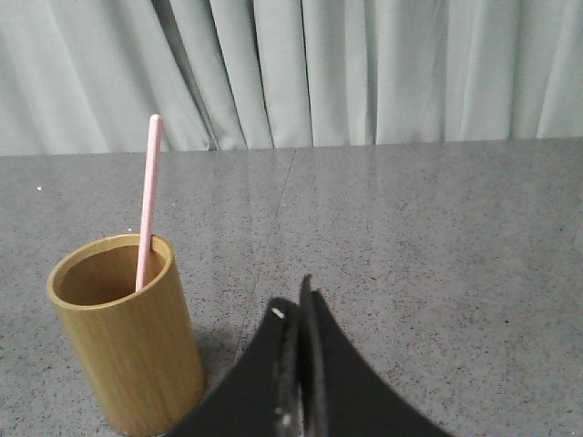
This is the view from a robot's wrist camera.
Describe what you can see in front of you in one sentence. A tan cup with a thin pink stick standing in it sits on a grey speckled surface, with pale curtains behind and dark gripper fingers at the bottom of the view.
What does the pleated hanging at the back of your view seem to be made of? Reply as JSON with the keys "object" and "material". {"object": "pleated hanging", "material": "fabric"}
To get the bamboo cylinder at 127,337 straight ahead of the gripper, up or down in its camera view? down
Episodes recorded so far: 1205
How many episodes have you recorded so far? I have recorded 1205 episodes so far.
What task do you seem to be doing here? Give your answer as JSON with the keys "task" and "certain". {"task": "possibly putting a straw-like stick into a cup or taking it out", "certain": false}
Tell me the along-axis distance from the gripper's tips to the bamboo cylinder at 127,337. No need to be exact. 14 centimetres
